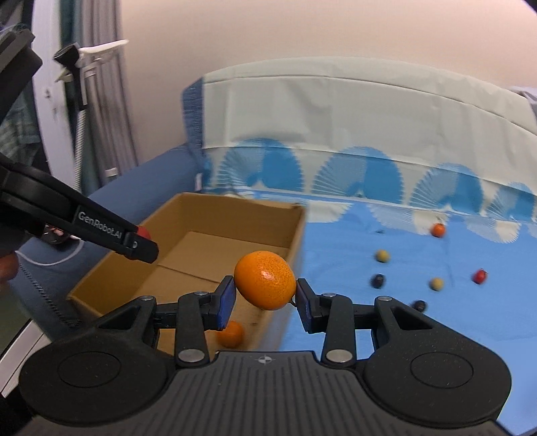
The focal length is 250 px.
Could you tell me the width of the orange fruit at (263, 277)? 3.0 centimetres
Tell me the distance from the viewpoint to the small orange at (232, 336). 31.3 centimetres
Let me know the depth of the cardboard box. 56.8 centimetres
